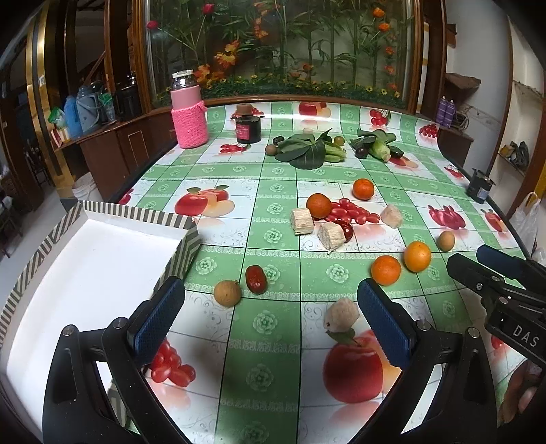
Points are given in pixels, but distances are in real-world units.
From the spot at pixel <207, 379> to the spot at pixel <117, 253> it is 0.18 meters.
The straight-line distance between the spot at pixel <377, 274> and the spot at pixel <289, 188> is 0.18 meters.
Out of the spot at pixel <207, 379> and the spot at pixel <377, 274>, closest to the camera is the spot at pixel <207, 379>.
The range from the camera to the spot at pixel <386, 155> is 0.37 meters.
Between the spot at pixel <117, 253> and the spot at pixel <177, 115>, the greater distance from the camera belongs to the spot at pixel <177, 115>.
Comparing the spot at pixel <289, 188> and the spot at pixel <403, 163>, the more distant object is the spot at pixel <403, 163>.
